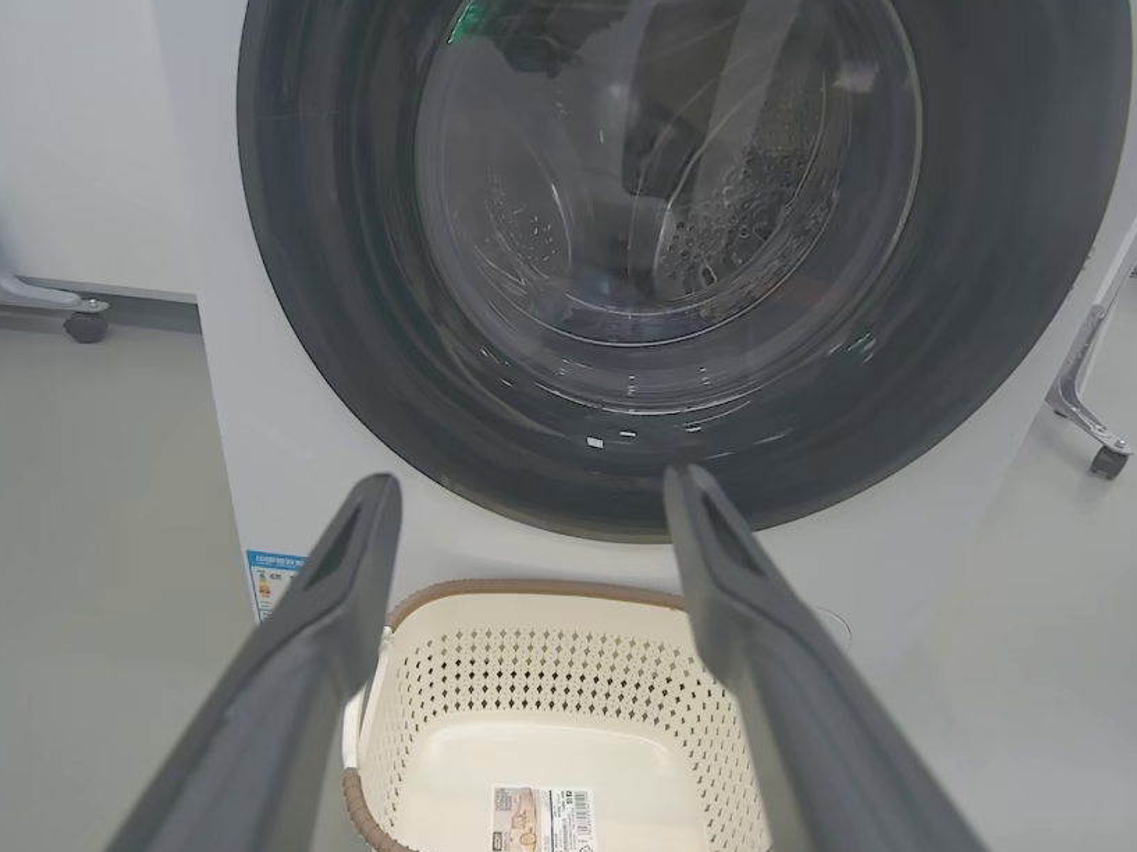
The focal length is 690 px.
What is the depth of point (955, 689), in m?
0.71
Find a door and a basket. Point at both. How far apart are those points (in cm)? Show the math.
Door: at (1019, 155), depth: about 35.4 cm
Basket: at (530, 590), depth: about 51.1 cm
Offset across the image: about 37.2 cm
Depth offset = 51.1 - 35.4 = 15.7 cm
Distance = sqrt(offset across the image^2 + depth offset^2) = sqrt(37.2^2 + 15.7^2) = 40.4 cm
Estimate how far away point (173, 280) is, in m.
0.95
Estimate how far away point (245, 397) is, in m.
0.47
